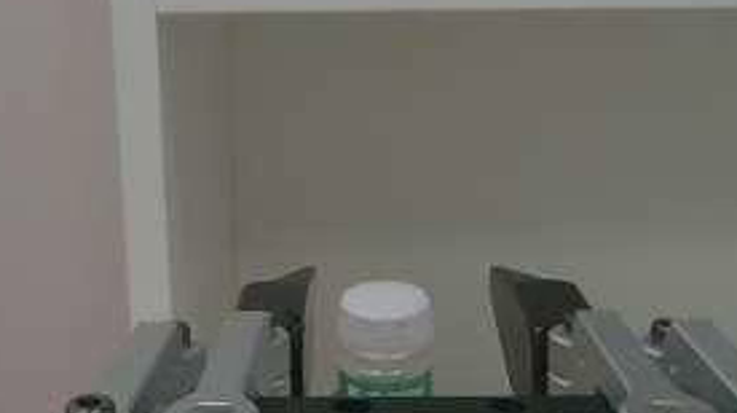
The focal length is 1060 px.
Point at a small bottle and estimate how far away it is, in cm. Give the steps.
Location: (381, 317)
Opposite edges: (339, 339), (432, 339)
Apparent size = 432 − 339 = 93 px
Real size ≈ 3.9 cm
Depth = focal length × real size ÷ apparent size = 1060 × 3.9 ÷ 93 = 44.5 cm
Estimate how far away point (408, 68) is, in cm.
67.5
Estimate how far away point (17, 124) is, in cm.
69.3
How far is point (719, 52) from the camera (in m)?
0.674
